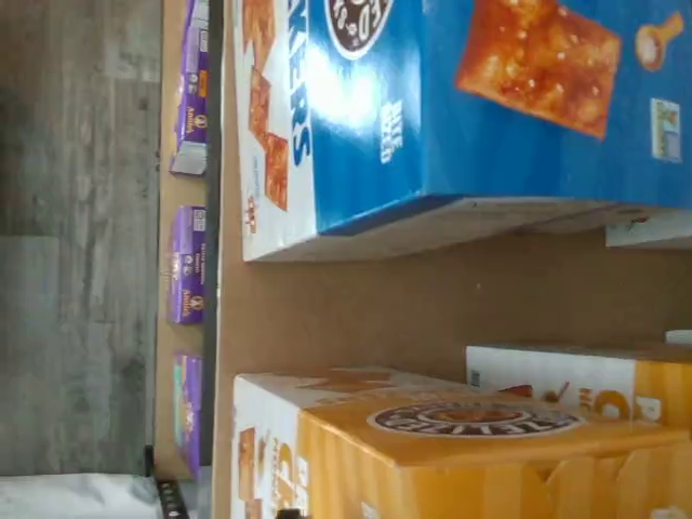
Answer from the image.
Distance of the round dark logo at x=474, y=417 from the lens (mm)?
163 mm
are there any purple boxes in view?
yes, a few on the left
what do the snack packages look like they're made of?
they look like they're made of thin cardboard.
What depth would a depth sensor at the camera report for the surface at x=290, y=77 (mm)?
227 mm
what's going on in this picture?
it's a sideways view of store shelves holding boxes of crackers and other packaged snacks, with a wood-look floor off to the left.
